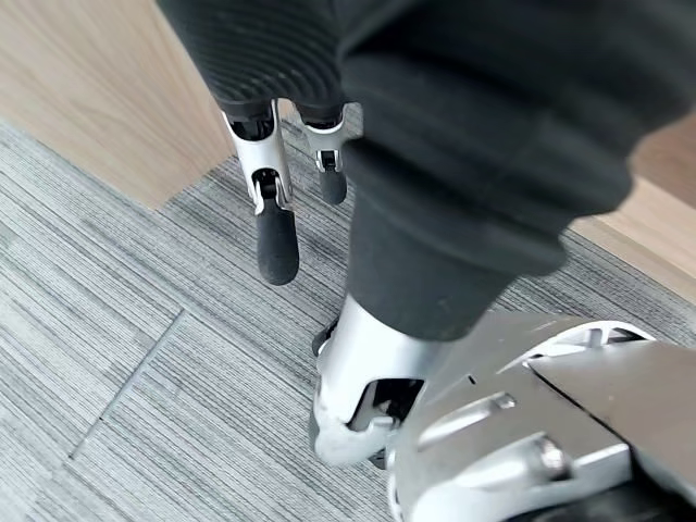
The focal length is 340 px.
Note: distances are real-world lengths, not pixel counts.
Now find how far pixel (268, 420) is from pixel (119, 463). A rough figure will do. Spell it out.
twenty-six centimetres
Now find how far pixel (674, 193) is from pixel (348, 313). A rough figure will do. Spell it out.
fifty-five centimetres
Now find how far pixel (265, 240) is from pixel (190, 314). A rough figure will do. Spell it out.
fifty-four centimetres
i need the depth for pixel (265, 240)
A rough figure will do. Spell it out.
fifteen centimetres
Say how much deeper pixel (268, 420) sits than pixel (5, 98). A rough figure will do. Spell it out.
twenty-five centimetres
Please report the distance between the lens and pixel (348, 313). A rough figure will do. Spell it out.
seven centimetres
